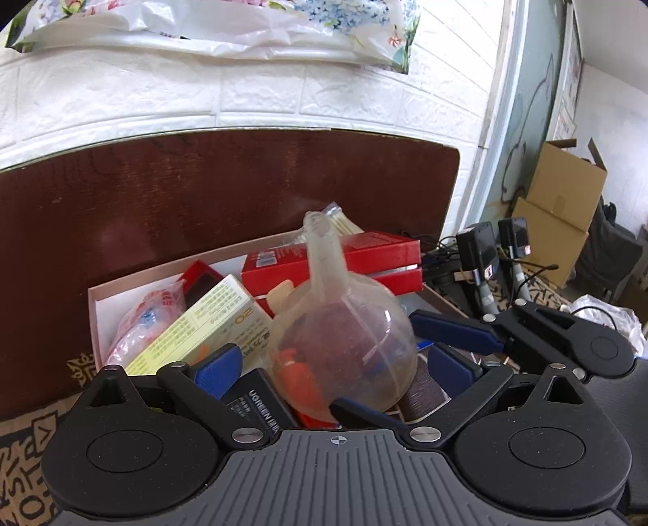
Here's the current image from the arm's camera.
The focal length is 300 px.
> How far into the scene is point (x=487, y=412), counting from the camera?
72mm from the camera.
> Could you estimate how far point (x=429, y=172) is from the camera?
The camera is 502mm from point (x=429, y=172).
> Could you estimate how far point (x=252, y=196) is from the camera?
301mm from the camera.
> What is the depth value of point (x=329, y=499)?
It's about 42mm away.
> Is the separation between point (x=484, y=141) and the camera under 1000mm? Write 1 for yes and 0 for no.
1
